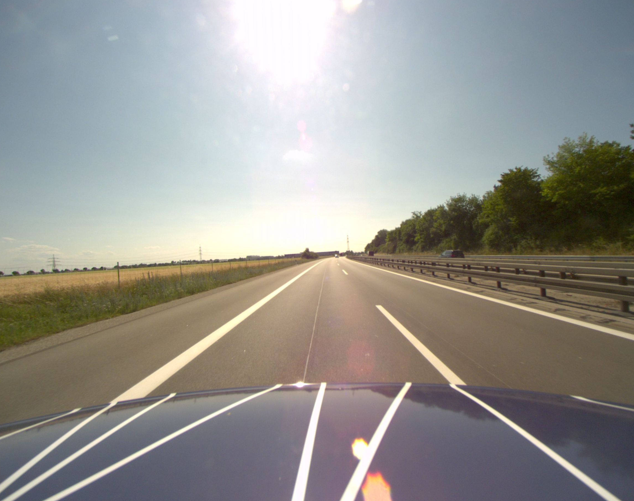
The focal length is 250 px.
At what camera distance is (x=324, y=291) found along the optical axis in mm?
11508

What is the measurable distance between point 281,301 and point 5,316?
7451 millimetres

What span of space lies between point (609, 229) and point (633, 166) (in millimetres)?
8298

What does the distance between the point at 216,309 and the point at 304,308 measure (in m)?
2.90

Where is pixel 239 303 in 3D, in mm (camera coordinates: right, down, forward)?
(-2820, 1931, 9143)

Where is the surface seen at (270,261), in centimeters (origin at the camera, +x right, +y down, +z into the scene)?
(-689, 174, 3727)

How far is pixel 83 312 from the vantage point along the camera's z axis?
7.04 meters

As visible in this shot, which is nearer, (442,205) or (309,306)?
(309,306)

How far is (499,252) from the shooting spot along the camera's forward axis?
115ft

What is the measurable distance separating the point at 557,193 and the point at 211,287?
32.8m

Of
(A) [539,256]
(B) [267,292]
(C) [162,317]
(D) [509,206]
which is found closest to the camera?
(C) [162,317]

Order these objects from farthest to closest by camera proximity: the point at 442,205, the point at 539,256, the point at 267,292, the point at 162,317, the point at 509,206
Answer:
the point at 442,205 → the point at 509,206 → the point at 539,256 → the point at 267,292 → the point at 162,317

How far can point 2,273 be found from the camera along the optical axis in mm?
7509

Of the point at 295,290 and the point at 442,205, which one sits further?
the point at 442,205

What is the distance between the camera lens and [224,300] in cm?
985

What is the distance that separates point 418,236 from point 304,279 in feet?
188

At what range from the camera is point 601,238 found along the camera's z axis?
2173 cm

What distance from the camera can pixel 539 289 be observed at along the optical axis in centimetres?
701

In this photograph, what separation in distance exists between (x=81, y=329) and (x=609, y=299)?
12279 millimetres

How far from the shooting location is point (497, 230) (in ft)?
118

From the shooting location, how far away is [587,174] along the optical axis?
79.3 ft

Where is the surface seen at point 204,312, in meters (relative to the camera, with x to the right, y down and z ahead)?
(-3.48, 1.91, 7.80)

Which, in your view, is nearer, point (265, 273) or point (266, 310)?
point (266, 310)
